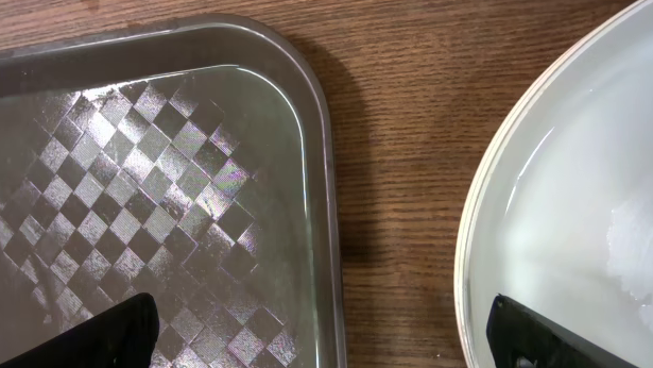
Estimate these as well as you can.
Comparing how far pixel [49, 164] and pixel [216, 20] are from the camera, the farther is pixel [49, 164].
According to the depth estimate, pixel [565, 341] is 0.067 m from the camera.
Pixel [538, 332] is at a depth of 0.074 m.
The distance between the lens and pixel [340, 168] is 0.139 m.
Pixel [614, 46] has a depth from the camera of 0.105 m.
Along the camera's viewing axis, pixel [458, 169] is 0.132 m out.
